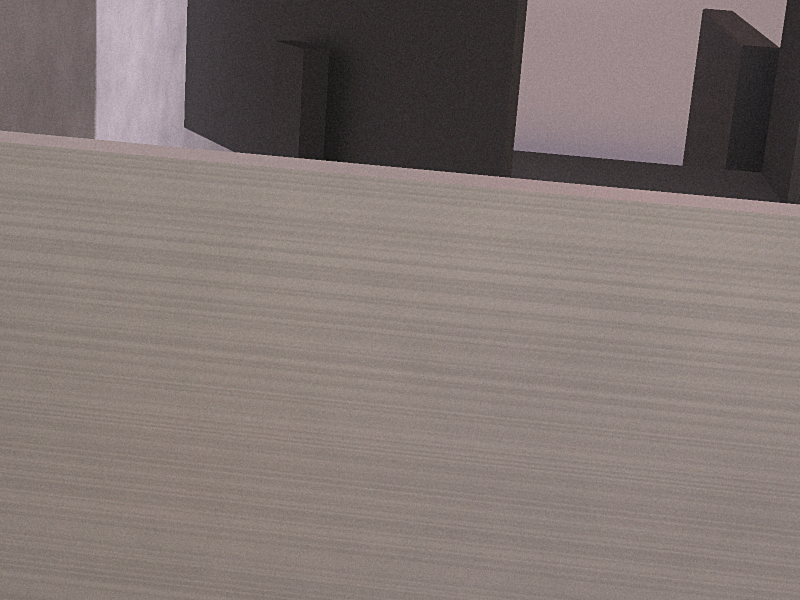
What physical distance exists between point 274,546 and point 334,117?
74.0cm

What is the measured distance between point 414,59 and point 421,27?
2.7 centimetres

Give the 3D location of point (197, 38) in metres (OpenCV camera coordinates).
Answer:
(-0.211, -0.272, 1.476)

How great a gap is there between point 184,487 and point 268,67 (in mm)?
855

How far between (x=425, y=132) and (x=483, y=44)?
0.342 ft

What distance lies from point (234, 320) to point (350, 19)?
0.722m

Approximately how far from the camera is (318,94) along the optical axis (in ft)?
4.042

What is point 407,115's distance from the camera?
44.30 inches

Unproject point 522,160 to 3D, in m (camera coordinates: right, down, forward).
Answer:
(0.197, -0.225, 2.283)

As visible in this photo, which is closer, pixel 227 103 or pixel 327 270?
pixel 327 270

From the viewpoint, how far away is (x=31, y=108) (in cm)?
133.5

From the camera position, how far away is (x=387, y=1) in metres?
1.136

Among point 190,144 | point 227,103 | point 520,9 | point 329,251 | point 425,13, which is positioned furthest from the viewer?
point 190,144

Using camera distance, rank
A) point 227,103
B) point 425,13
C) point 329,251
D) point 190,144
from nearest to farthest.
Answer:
point 329,251, point 425,13, point 227,103, point 190,144

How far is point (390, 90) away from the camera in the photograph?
1145mm

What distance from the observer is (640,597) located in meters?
0.524

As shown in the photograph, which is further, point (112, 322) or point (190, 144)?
point (190, 144)

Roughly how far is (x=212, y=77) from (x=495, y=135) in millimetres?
514

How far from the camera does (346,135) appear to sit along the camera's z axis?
121.5 centimetres

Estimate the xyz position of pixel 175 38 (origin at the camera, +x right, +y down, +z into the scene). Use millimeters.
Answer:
(-288, -336, 1818)

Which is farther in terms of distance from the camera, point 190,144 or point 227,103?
point 190,144

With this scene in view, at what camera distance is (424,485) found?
1.710ft

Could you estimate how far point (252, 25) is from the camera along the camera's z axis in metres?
1.358
